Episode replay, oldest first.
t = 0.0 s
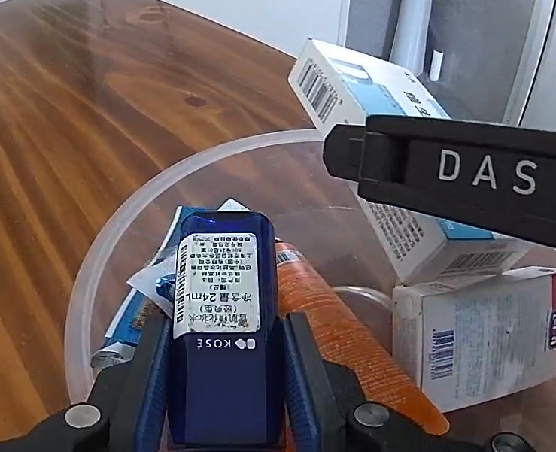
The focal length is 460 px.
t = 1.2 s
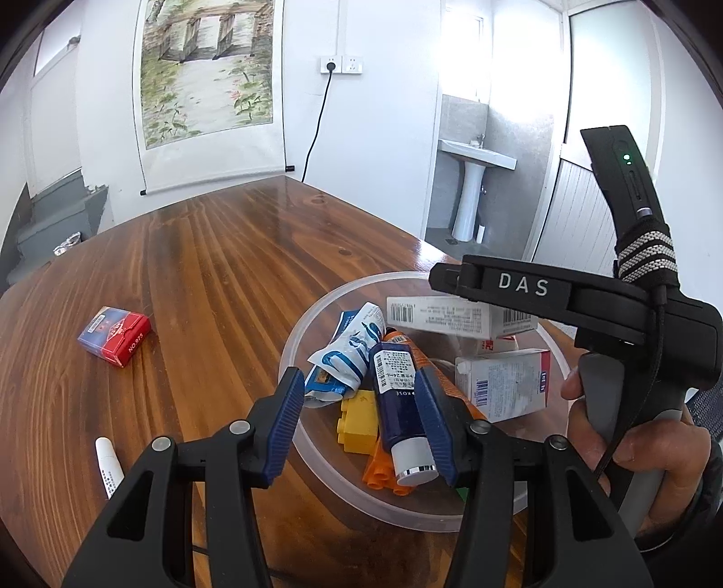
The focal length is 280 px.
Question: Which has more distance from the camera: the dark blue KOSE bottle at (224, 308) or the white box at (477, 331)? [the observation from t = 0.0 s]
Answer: white box

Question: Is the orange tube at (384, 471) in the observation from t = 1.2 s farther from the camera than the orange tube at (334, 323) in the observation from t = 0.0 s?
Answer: No

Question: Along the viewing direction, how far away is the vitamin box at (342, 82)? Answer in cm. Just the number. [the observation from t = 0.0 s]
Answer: 16.8

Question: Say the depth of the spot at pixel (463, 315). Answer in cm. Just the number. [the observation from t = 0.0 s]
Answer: 15.1

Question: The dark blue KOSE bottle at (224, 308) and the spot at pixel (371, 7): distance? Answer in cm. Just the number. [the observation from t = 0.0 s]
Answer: 225.7

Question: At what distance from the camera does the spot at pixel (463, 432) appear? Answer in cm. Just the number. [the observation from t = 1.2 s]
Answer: 7.3

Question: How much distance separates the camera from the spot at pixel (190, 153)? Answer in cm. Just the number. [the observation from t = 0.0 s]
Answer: 28.2

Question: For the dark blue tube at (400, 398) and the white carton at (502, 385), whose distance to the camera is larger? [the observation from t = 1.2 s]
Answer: white carton

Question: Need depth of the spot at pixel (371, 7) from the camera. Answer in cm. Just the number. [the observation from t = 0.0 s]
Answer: 204.1

